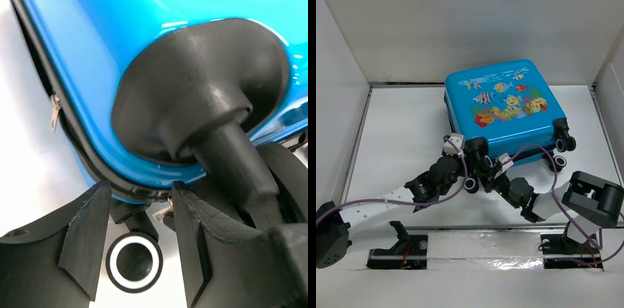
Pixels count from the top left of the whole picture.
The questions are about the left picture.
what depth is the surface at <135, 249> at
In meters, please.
0.262 meters
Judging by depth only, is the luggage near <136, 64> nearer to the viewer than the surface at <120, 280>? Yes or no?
Yes
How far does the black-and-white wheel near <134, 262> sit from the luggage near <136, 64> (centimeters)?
20.1 centimeters
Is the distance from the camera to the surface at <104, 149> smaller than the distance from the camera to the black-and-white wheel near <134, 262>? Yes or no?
Yes
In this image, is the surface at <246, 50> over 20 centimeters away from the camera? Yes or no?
No
